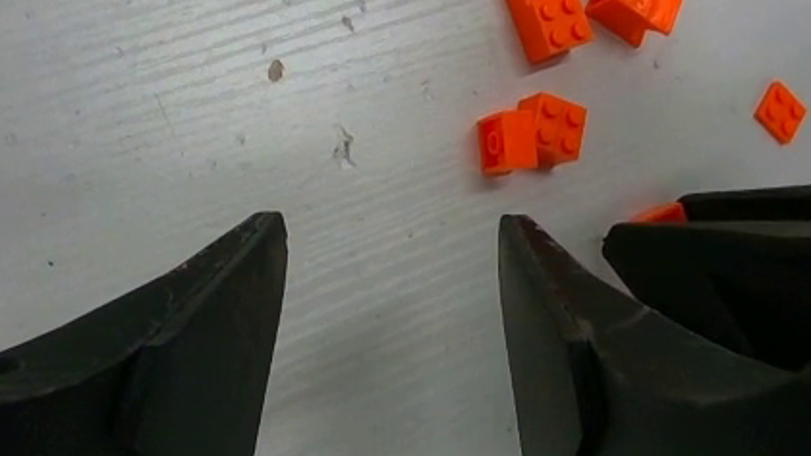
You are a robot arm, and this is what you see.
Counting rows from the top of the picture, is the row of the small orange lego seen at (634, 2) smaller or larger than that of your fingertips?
smaller
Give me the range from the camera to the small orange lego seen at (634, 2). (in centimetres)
22.7 cm
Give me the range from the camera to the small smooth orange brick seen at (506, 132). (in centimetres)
20.7 cm
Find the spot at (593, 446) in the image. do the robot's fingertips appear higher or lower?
higher
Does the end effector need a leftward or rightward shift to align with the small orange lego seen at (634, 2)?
right
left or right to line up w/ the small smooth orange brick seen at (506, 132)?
right
